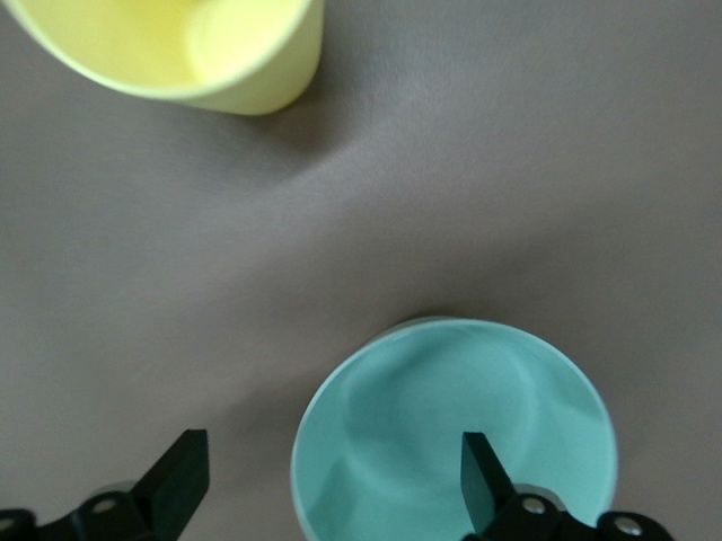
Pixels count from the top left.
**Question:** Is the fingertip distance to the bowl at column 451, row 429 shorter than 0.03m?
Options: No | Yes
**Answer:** No

